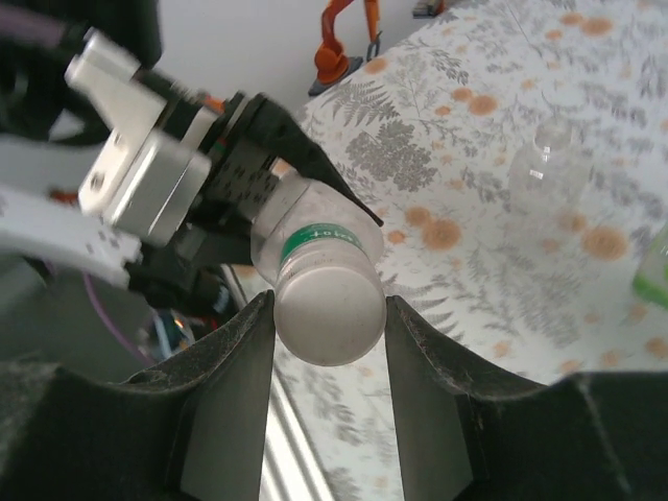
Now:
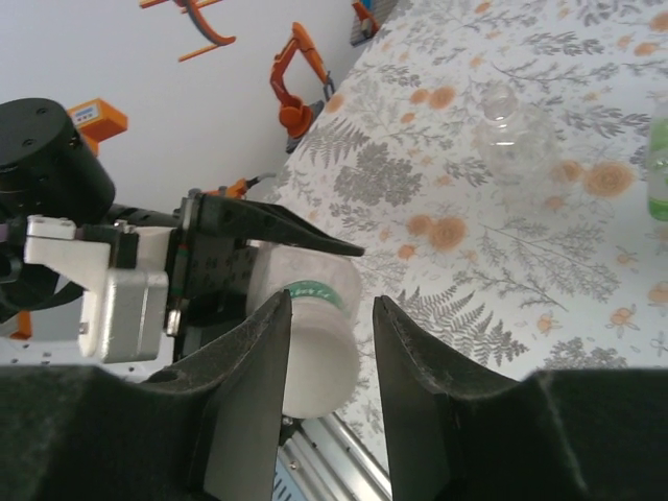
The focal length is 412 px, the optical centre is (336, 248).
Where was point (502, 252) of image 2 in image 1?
[486, 271]
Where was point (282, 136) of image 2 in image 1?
[310, 75]
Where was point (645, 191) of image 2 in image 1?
[635, 266]
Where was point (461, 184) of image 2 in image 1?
[471, 194]
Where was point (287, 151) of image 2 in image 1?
[310, 93]
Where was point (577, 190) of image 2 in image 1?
[574, 242]
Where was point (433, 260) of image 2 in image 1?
[419, 254]
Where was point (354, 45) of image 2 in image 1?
[415, 16]
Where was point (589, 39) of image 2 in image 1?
[638, 107]
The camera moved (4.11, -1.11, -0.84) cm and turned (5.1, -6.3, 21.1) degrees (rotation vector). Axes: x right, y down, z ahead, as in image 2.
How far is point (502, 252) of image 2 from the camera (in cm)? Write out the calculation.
Same point in image 1: (486, 271)
Lens distortion: small
With the camera's turn undone = (486, 271) rotated by (-5.1, 6.3, -21.1) degrees = (544, 242)
Shift in x = 544 - 502 = 42 px
Pixels from centre = 544 - 336 = 208 px
Depth = (focal length * move right - pixels from centre * move ahead) / shift = (412 * 4.11 - 208 * (-0.84)) / 42 = (1693.32 - (-174.72)) / 42 = 1868.04 / 42 = 44.5 cm
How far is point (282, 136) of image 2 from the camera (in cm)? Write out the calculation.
Same point in image 1: (310, 75)
Lens distortion: small
With the camera's turn undone = (310, 75) rotated by (-5.1, 6.3, -21.1) degrees = (303, 129)
Shift in x = 303 - 282 = 21 px
Pixels from centre = 303 - 336 = -33 px
Depth = (focal length * move right - pixels from centre * move ahead) / shift = (412 * 4.11 - (-33) * (-0.84)) / 21 = (1693.32 - 27.72) / 21 = 1665.6 / 21 = 79.3 cm
